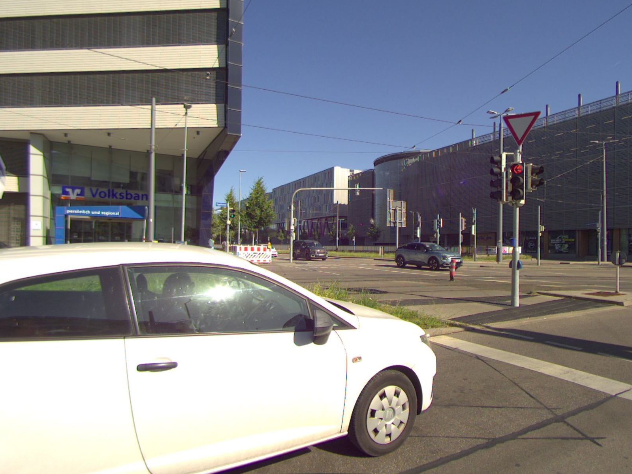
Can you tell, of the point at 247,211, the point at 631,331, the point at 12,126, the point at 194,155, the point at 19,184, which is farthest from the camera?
the point at 247,211

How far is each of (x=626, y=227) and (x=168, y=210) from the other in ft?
201

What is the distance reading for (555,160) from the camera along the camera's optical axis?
215 feet

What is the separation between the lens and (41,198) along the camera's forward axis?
91.3 feet

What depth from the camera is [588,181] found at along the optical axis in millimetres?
58942

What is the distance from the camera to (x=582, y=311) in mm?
7945

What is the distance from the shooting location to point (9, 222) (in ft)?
98.2

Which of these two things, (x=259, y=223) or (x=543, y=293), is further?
(x=259, y=223)

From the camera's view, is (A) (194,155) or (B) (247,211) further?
(B) (247,211)

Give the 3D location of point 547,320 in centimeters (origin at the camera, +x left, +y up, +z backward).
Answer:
(-428, -149, -707)

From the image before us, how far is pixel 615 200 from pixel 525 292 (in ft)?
195

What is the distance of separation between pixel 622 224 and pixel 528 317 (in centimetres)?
6249

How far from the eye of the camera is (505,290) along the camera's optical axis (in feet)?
36.3

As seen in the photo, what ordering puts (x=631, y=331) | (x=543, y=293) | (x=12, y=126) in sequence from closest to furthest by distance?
(x=631, y=331) < (x=543, y=293) < (x=12, y=126)

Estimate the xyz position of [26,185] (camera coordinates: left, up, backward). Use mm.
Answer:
(21024, 3608, -28984)

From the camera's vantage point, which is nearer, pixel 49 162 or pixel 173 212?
pixel 49 162

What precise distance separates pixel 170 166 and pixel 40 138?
8.99 metres

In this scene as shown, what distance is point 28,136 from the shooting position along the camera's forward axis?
2714cm

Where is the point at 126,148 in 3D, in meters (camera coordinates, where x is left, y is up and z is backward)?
(15.31, 6.87, -32.07)

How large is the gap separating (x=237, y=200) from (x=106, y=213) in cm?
1380

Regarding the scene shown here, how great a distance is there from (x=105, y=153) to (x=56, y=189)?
432 centimetres

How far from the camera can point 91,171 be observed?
30.8 metres

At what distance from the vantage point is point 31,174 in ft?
89.7
